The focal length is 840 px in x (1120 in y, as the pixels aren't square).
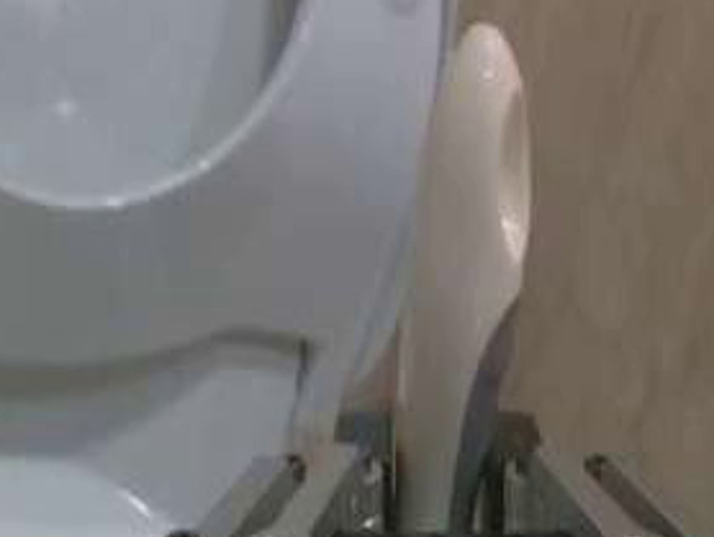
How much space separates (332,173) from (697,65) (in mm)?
392

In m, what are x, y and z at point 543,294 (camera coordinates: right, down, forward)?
(0.166, 0.017, 0.739)

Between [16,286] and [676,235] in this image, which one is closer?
[16,286]

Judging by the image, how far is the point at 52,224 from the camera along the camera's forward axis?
33.9 cm

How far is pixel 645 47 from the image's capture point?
27.21 inches

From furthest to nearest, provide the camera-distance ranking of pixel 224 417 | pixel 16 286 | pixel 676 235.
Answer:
1. pixel 676 235
2. pixel 224 417
3. pixel 16 286

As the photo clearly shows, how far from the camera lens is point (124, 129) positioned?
1.346ft

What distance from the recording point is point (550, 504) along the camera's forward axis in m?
0.149

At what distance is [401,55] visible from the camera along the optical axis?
0.416 meters

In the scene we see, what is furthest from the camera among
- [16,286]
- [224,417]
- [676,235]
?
[676,235]

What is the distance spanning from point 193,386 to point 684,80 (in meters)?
0.460

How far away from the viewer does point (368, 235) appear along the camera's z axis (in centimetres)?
41.6

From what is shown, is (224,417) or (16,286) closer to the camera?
(16,286)

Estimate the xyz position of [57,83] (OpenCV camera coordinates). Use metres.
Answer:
(-0.139, -0.065, 0.394)

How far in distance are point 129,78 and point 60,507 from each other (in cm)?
15.1

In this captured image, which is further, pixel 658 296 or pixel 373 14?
pixel 658 296

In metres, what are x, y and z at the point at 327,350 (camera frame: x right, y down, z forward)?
(-0.014, 0.030, 0.422)

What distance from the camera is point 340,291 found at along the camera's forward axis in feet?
1.367

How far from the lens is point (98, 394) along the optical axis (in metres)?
0.376

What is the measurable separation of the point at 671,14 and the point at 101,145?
0.485 metres

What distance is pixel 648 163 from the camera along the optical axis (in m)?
0.674

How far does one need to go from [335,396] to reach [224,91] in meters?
0.127

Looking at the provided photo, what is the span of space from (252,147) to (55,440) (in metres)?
0.127
